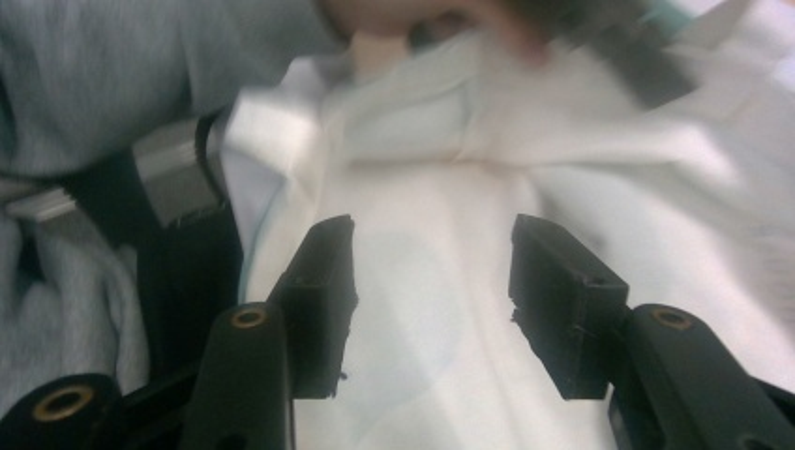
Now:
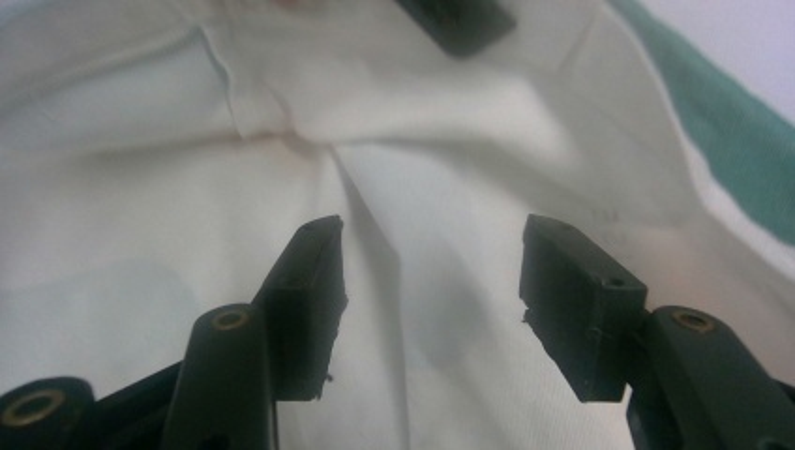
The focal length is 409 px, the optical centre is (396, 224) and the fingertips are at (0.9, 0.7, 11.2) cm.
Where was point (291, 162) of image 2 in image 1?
[491, 180]
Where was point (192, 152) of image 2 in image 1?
[419, 169]
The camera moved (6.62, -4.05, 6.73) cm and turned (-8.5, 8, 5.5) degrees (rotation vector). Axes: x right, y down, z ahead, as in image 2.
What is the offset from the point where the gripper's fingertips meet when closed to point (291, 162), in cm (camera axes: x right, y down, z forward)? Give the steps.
Match in image 1: (491, 180)
Lens distortion: small
Corrected for the turn = (491, 180) rotated by (8.5, -8, -5.5) degrees = (427, 112)
Parallax in x = 427 - 291 = 136 px
Pixels from centre = 427 - 396 = 31 px
Depth = (focal length * move right - pixels from centre * move ahead) / parallax = (409 * 6.62 - 31 * 6.73) / 136 = (2707.58 - 208.63) / 136 = 2498.95 / 136 = 18.4 cm
Right of the camera = (x - centre x) * depth / focal length = (291 - 396) * 18.4 / 409 = -4.7 cm
Down from the camera = (y - centre y) * depth / focal length = (162 - 224) * 18.4 / 409 = -2.8 cm
Offset = (right, down, depth) - fingertips = (-4.7, -2.8, 18.4) - (0.9, 0.7, 11.2) = (-5.6, -3.5, 7.2) cm
Between the fingers? no
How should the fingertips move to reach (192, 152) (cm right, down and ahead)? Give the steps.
Match in image 1: (419, 169)
Lens distortion: small
Corrected for the turn = (419, 169) rotated by (8.5, -8, -5.5) degrees = (353, 106)
Parallax in x = 353 - 192 = 161 px
Pixels from centre = 353 - 396 = -43 px
Depth = (focal length * move right - pixels from centre * move ahead) / parallax = (409 * 6.62 - (-43) * 6.73) / 161 = (2707.58 - (-289.39)) / 161 = 2996.97 / 161 = 18.6 cm
Right of the camera = (x - centre x) * depth / focal length = (192 - 396) * 18.6 / 409 = -9.3 cm
Down from the camera = (y - centre y) * depth / focal length = (152 - 224) * 18.6 / 409 = -3.3 cm
Offset = (right, down, depth) - fingertips = (-9.3, -3.3, 18.6) - (0.9, 0.7, 11.2) = (-10.2, -4.0, 7.4) cm
Between the fingers? no
